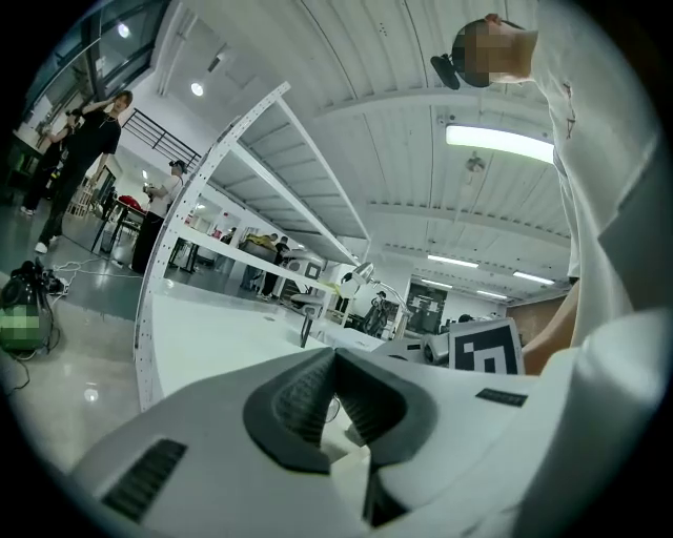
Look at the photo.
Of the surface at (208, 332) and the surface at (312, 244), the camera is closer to the surface at (208, 332).
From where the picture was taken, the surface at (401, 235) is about three hundred eighty-three centimetres away.
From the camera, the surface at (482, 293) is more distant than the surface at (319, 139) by two hundred forty-four centimetres.
